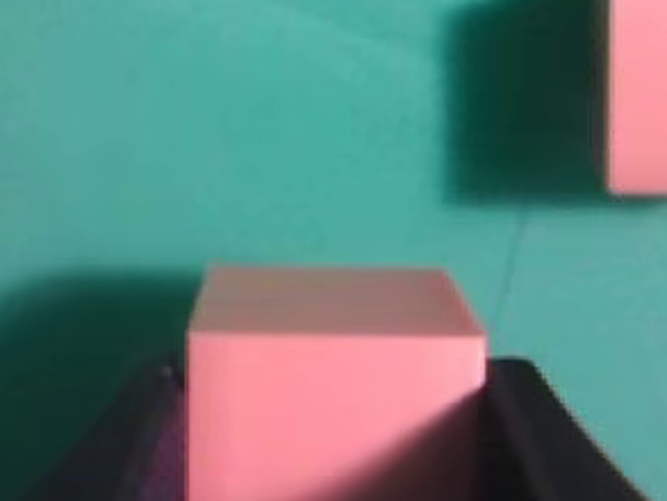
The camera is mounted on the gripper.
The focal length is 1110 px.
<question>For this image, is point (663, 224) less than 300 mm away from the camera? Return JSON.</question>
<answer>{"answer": true}</answer>
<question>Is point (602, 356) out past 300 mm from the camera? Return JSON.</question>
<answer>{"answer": false}</answer>
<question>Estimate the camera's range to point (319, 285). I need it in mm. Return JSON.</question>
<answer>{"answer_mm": 130}</answer>
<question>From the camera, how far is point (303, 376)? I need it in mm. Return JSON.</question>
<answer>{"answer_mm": 110}</answer>
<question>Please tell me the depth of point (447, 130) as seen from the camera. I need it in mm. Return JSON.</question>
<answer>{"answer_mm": 173}</answer>
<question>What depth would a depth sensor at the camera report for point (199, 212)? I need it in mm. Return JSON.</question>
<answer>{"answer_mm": 184}</answer>
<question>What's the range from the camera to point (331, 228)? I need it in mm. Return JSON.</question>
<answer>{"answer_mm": 181}</answer>
